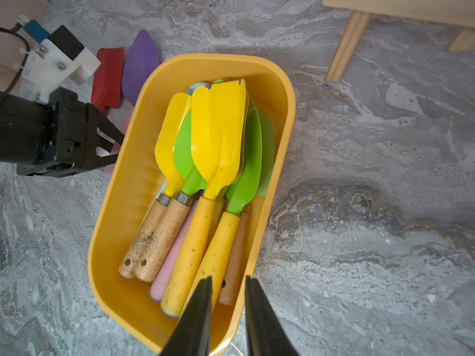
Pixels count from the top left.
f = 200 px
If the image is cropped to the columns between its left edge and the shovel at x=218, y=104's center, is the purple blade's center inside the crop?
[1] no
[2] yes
[2]
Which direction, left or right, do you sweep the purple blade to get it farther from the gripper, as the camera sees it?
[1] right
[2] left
[2]
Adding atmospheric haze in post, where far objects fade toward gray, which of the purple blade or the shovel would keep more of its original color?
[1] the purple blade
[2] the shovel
[2]
